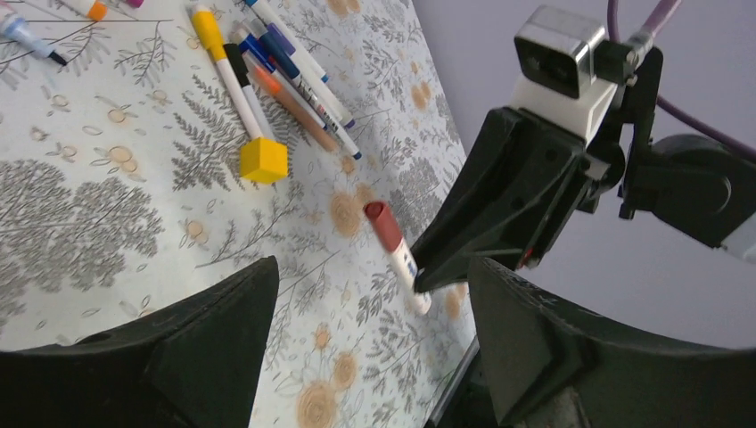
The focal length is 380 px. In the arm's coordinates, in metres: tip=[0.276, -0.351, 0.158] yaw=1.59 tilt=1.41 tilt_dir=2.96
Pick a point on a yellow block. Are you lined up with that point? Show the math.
Yellow block: at (263, 152)
Spot straight below the gripper: (183, 311)
Error right in the image ≈ 0.019 m
Error up in the image ≈ 0.114 m
Image right, in the arm's axes = (cos(yaw), sin(yaw)) = (cos(1.59), sin(1.59)) = (-0.019, 1.000)
Image up, in the arm's axes = (-sin(yaw), cos(yaw)) = (-1.000, -0.019)
Move = error right × image right + error up × image up = 0.019 × (-0.019, 1.000) + 0.114 × (-1.000, -0.019) = (-0.114, 0.017) m
Goal = tip + move = (0.276, -0.351) + (-0.114, 0.017) = (0.162, -0.334) m
Distance to move = √((-0.114)² + 0.017²) = 0.115 m
Lined up (within 0.02 m)? 0.115 ≥ 0.02, so no
